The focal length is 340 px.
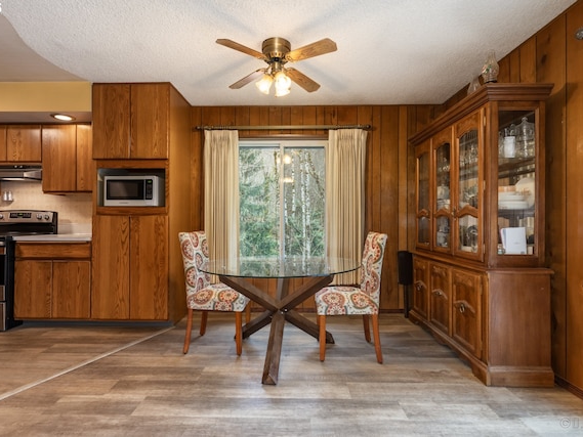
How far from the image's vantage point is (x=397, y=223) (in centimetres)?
396

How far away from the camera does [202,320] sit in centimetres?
310

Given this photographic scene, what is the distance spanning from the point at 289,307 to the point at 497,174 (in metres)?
1.77

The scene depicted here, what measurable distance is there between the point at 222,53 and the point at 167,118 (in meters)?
0.95

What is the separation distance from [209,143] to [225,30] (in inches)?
65.6

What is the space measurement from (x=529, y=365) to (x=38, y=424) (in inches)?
115

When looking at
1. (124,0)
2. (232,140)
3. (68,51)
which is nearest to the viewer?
(124,0)

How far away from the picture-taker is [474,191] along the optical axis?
8.12 ft

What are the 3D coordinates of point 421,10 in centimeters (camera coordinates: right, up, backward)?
(83, 132, -216)

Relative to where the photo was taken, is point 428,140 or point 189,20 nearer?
point 189,20

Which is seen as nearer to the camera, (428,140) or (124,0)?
(124,0)

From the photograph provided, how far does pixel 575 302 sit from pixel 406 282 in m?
1.64

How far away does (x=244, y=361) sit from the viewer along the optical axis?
254 cm

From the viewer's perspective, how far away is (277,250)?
13.2 feet

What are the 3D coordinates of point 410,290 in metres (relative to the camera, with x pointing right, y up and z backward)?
(1.32, -0.80, -3.76)

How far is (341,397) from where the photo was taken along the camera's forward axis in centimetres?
205

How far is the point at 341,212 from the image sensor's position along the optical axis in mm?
3839

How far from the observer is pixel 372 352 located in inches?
109

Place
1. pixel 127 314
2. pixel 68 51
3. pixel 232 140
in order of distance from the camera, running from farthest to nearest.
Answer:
pixel 232 140, pixel 127 314, pixel 68 51

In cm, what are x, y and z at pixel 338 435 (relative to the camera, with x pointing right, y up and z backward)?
(24, -109, -169)

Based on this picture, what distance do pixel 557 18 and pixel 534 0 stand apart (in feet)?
1.02

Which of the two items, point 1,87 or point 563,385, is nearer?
point 563,385

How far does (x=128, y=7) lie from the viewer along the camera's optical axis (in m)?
2.10
